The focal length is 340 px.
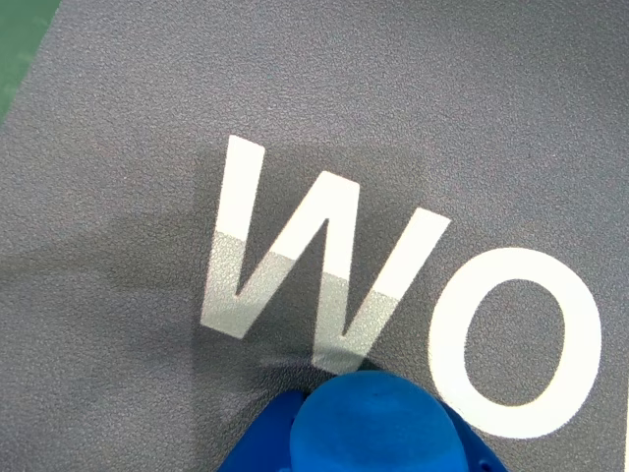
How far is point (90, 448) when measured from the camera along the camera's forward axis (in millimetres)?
73

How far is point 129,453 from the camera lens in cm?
7.4

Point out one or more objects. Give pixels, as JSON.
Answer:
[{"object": "blue ball", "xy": [378, 424]}, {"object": "mat", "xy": [393, 88]}]
